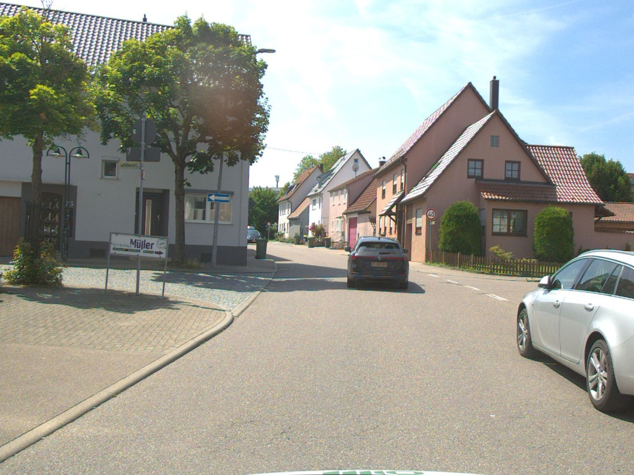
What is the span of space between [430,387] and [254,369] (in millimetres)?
2087

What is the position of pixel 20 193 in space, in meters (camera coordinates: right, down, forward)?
(-10.78, -1.52, 23.62)

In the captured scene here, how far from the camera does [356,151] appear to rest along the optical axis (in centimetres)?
7246

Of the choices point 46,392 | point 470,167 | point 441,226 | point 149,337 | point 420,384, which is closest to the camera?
point 46,392

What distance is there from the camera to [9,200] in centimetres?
2366

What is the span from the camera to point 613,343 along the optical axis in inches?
228

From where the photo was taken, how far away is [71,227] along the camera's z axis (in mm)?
24047

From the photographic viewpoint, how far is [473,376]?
719 cm

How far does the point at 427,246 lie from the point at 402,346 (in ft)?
84.8

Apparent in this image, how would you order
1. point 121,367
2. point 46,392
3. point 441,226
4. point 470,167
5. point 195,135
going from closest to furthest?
point 46,392
point 121,367
point 195,135
point 441,226
point 470,167

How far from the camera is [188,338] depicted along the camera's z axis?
9.33m

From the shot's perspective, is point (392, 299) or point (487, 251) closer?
point (392, 299)

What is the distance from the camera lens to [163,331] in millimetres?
9715

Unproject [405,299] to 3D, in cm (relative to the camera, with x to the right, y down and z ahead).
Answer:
(214, 144, 1546)

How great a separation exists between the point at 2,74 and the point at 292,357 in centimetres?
897

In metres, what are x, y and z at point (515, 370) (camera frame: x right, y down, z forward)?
(2.38, 1.52, 7.60)

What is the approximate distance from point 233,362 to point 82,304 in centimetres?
511

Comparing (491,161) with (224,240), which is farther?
(491,161)

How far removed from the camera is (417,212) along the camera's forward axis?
3681cm

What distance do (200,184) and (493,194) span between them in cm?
1603

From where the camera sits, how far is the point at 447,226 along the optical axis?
32.4 metres

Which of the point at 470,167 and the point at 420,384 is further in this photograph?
the point at 470,167

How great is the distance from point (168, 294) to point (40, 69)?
5404 millimetres
